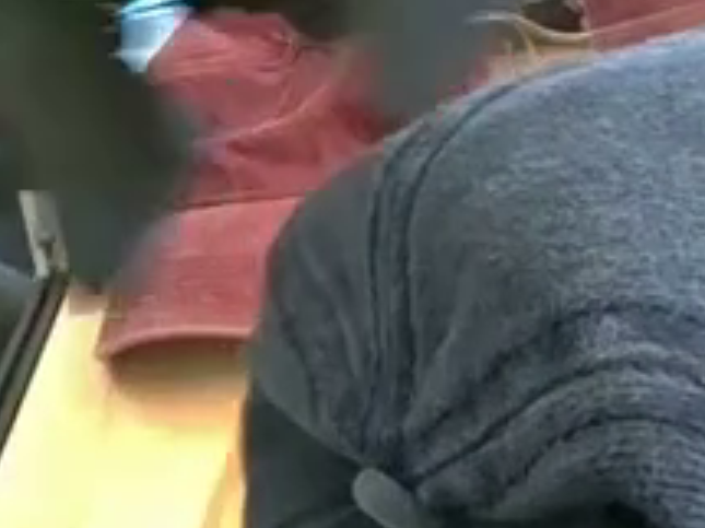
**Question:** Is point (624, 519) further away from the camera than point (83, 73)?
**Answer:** nope

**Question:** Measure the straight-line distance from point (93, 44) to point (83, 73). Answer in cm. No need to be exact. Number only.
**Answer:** 1

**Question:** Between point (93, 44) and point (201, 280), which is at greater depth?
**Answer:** point (201, 280)

